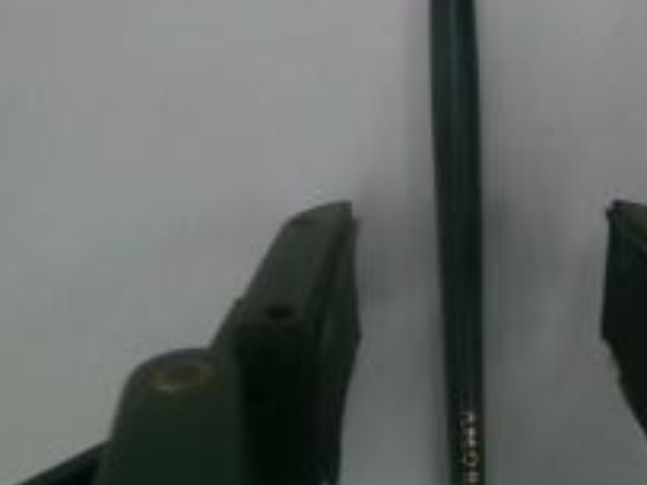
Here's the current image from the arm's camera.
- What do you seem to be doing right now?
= Lining up to grasp a thin stick
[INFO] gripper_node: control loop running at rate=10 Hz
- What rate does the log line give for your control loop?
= The log gives a control loop rate of 10 Hz.
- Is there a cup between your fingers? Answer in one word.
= No
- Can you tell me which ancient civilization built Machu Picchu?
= Machu Picchu was built by the Inca.
- In this picture, how far from the camera is the spot at pixel (502, 258)? [meters] A rough figure will do.
= 0.12
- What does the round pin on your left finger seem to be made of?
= Brass-coloured metal
